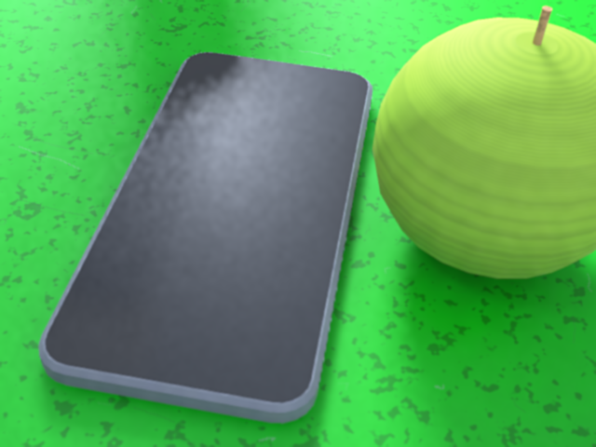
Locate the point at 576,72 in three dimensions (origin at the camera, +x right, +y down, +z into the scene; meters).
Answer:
(0.072, -0.039, 0.200)

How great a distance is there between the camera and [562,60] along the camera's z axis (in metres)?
0.202

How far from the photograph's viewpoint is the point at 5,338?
21.7 cm

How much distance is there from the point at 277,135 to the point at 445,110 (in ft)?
0.284

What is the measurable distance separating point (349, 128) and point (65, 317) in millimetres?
122

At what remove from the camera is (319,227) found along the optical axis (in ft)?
0.797

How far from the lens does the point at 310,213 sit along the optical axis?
0.247m

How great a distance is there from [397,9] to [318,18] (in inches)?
1.52

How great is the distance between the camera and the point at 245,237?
0.238 metres

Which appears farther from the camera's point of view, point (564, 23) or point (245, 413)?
point (564, 23)

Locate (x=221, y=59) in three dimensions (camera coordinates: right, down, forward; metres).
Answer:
(-0.031, -0.065, 0.308)

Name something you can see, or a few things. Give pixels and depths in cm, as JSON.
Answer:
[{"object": "phone", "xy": [221, 244], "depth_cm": 23.6}]

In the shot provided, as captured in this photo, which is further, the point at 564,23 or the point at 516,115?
the point at 564,23

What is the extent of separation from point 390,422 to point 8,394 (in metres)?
0.101

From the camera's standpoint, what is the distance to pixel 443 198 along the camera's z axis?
0.671ft

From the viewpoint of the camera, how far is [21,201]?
0.257 meters

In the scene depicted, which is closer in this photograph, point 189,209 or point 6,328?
point 6,328

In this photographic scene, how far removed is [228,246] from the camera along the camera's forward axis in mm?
235
